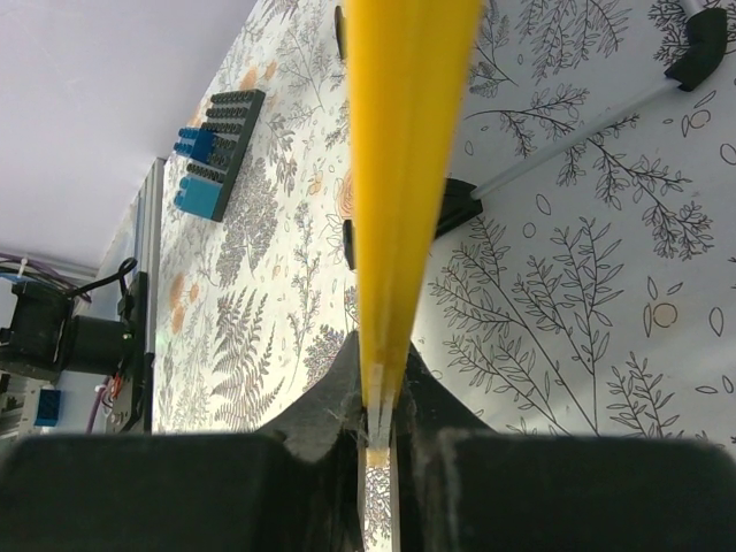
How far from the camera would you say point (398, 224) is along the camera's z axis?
2.52 inches

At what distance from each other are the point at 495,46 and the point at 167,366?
0.412 m

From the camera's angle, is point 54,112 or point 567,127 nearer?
point 567,127

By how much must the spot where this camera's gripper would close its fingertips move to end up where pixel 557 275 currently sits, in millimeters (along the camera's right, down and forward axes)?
(66, -20, 32)

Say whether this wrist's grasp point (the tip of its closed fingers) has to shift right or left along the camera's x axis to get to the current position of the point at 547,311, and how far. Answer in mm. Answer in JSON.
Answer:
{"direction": "right", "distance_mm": 63}

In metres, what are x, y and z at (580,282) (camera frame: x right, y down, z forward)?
(0.075, 0.002, 0.174)

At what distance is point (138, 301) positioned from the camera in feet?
1.931

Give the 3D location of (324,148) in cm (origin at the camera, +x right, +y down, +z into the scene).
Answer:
(-2.9, -8.7, 34.4)

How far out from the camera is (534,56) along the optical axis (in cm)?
21.6

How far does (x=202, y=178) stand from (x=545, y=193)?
1.271 ft

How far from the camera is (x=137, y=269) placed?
66.3 centimetres

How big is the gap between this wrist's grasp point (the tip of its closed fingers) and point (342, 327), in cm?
13.1

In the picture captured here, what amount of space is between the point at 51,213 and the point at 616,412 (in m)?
0.858

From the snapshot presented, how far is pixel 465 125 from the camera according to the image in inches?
9.45

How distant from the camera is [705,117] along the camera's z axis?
6.05 inches

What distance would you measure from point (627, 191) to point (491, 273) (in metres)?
0.060

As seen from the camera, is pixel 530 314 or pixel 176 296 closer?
pixel 530 314

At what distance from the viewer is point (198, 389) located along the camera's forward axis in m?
0.415

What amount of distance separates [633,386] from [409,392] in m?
0.094

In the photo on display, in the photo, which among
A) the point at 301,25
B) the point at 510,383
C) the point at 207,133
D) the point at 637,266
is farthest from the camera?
the point at 207,133

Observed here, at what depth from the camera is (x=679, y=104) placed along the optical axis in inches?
6.35

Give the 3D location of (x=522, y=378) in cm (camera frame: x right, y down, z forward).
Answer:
(5.8, 3.8, 18.3)

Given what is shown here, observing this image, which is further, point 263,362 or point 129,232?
point 129,232

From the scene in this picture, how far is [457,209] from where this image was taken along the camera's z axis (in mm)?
223

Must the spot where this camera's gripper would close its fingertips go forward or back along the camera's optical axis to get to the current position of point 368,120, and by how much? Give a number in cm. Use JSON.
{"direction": "back", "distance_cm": 9.5}

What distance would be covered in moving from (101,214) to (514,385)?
0.798 m

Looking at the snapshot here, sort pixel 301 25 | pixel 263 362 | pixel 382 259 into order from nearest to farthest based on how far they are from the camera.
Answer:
pixel 382 259, pixel 263 362, pixel 301 25
